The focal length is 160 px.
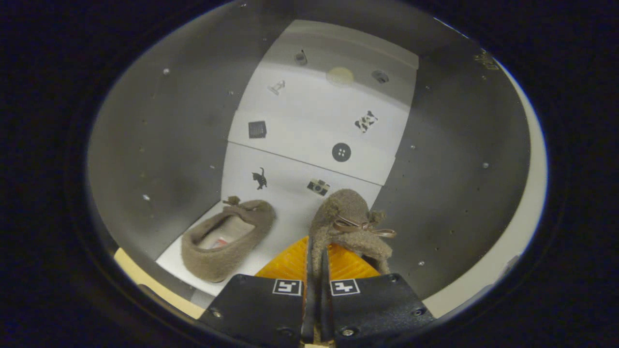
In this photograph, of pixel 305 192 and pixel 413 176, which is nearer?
pixel 413 176

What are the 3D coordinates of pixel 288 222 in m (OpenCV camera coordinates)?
(-0.058, 0.109, 0.340)

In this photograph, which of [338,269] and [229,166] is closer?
[338,269]

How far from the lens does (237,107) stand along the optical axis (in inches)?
10.28

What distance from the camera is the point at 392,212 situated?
0.830ft

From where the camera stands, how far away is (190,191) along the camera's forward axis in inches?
7.97

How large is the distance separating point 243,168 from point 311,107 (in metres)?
0.194

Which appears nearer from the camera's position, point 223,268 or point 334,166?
point 223,268

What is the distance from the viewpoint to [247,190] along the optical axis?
320 mm

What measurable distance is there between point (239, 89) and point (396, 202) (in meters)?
0.377

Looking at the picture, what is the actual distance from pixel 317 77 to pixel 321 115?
100 millimetres

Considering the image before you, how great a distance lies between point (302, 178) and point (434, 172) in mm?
237

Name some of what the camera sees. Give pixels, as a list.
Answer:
- cabinet (159, 145)

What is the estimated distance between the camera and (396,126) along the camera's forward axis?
28.3cm

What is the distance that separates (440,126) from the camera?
6.94 inches

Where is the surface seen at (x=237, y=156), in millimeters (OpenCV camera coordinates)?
(-158, -55, 297)

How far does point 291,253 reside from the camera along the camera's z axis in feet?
0.374

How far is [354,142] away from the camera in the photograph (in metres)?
0.293
